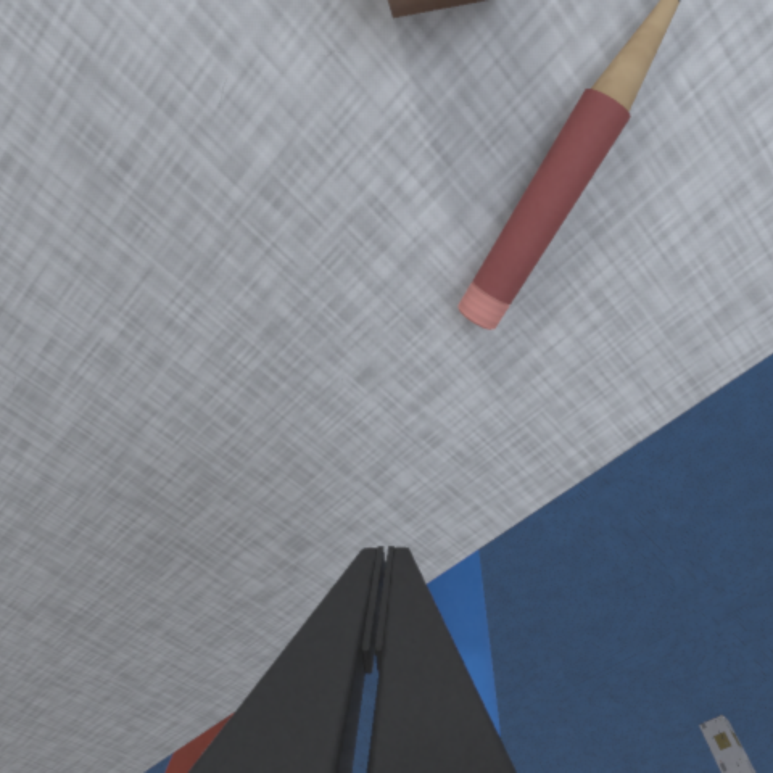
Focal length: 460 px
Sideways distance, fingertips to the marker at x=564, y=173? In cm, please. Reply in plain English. Lining my fingers up with the marker at x=564, y=173 takes a sideways move of 5.3 cm right.
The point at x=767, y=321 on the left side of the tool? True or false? false
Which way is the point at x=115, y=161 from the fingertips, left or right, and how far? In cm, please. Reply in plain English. The lateral offset of the point at x=115, y=161 from the gripper fingertips is 10.5 cm left.
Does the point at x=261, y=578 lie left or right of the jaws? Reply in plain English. Aligning the TCP with the point at x=261, y=578 requires a shift to the left.
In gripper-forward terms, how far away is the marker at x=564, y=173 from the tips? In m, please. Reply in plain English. Along the tool axis, the marker at x=564, y=173 sits beyond the tool tip by 0.090 m.
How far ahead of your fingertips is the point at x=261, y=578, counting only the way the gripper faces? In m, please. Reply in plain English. Measured along the approach axis, the fingertips are short of the point at x=261, y=578 by 0.111 m.
